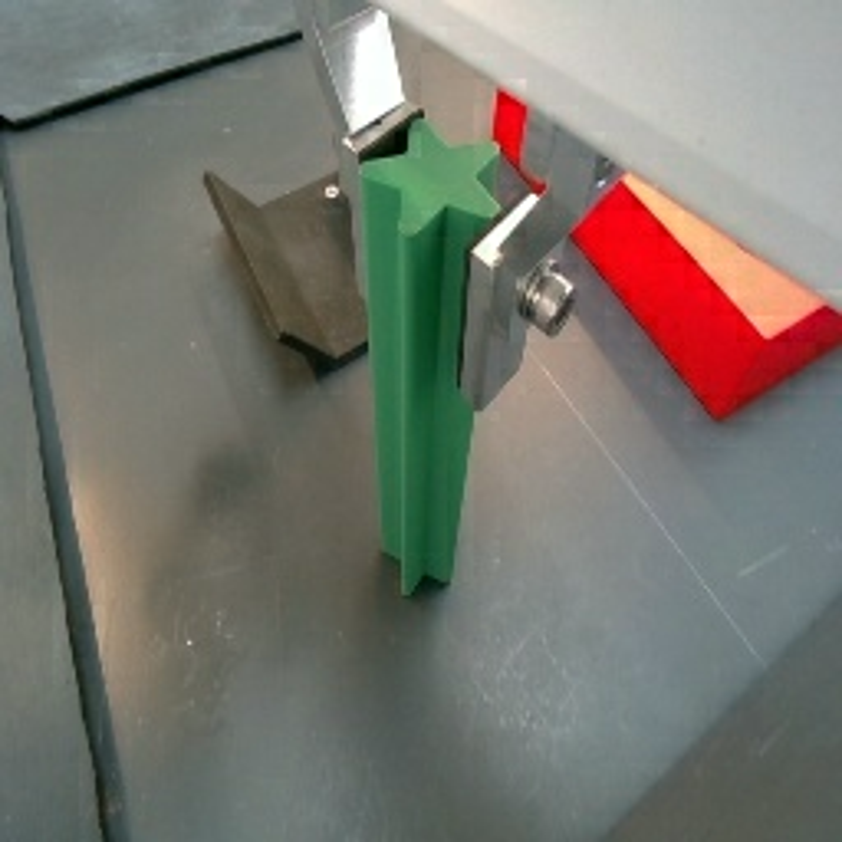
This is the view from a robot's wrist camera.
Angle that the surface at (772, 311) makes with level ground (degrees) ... 2
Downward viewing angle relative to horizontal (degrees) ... 54
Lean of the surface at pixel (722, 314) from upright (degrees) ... 1
